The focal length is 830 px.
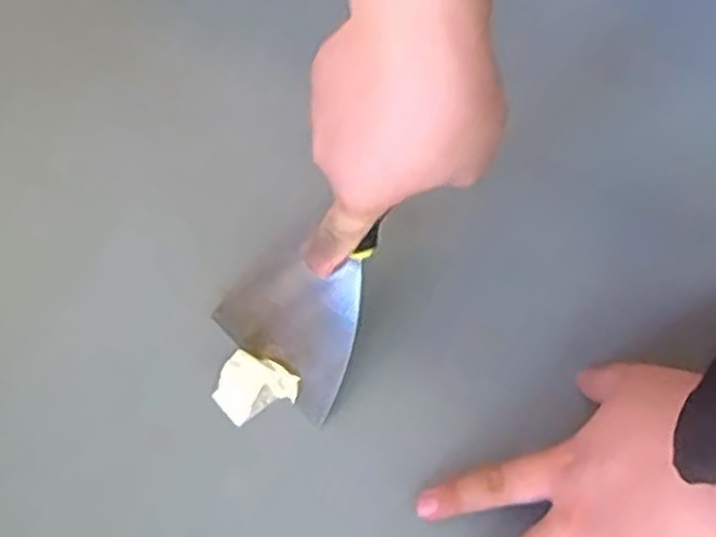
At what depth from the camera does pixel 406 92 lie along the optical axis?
0.343 meters

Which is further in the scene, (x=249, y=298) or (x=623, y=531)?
(x=249, y=298)

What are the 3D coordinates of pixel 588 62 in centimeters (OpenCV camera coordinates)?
(17.9, -16.0, 63.5)

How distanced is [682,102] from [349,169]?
32.9 cm

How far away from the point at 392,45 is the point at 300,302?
0.197 metres

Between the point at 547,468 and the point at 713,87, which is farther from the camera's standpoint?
the point at 713,87

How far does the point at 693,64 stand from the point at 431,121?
335mm

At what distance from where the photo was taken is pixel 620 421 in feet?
1.240

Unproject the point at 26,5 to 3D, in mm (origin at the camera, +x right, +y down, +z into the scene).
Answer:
(-271, -216, 686)

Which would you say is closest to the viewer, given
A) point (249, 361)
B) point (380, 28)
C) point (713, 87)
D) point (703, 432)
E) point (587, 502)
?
point (703, 432)

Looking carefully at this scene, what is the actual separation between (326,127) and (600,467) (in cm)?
19.8

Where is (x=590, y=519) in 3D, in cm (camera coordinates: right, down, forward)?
(10.4, 11.2, 37.2)

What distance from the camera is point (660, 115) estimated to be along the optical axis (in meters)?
0.596

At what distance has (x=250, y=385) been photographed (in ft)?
1.573

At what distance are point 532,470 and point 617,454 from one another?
0.181 feet

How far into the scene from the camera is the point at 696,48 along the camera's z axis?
0.595 meters

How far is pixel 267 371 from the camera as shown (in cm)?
48.1

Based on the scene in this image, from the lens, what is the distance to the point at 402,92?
34.4cm

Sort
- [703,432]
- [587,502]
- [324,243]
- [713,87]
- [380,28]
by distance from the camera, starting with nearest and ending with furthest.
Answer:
[703,432] → [380,28] → [587,502] → [324,243] → [713,87]

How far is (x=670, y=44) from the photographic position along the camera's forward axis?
0.605 metres

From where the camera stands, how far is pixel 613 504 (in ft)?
1.180

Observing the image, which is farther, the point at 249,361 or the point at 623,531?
the point at 249,361

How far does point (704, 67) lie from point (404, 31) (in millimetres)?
351
